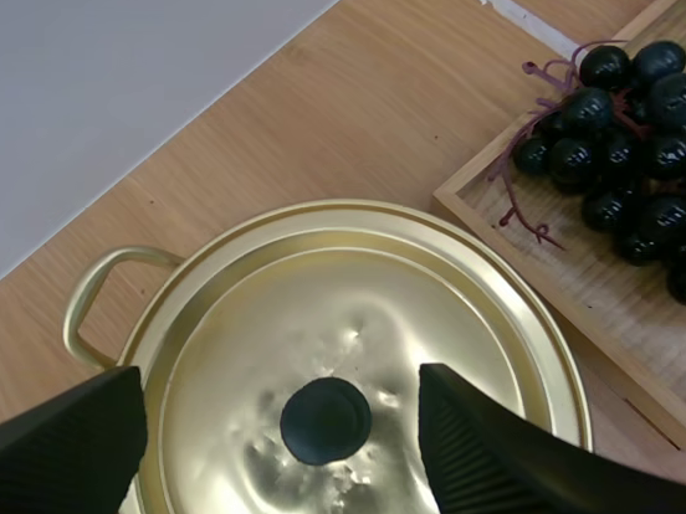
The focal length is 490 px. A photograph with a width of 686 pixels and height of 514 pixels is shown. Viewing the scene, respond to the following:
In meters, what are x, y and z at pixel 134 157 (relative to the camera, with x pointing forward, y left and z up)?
(0.294, 0.128, 0.061)

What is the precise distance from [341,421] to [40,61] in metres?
0.32

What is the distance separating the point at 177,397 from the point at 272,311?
49 mm

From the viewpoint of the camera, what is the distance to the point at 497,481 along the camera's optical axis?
7.2 cm

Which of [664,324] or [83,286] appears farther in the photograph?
[664,324]

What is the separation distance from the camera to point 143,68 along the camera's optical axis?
30.8cm

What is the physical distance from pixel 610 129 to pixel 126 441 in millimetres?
227

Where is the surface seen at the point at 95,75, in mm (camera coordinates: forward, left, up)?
(309, 161, 118)

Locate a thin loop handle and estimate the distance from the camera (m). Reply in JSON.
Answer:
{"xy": [93, 292], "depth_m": 0.179}

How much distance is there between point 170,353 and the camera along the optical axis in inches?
7.26

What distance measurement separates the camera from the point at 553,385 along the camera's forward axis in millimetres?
164

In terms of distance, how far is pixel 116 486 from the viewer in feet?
0.32

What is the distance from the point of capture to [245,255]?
19.1 centimetres

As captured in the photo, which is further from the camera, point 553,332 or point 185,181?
point 185,181

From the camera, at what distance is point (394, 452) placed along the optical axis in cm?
16.0

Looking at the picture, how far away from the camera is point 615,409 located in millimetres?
225

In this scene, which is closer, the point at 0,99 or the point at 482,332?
the point at 482,332

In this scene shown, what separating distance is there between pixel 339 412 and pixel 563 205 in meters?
0.17
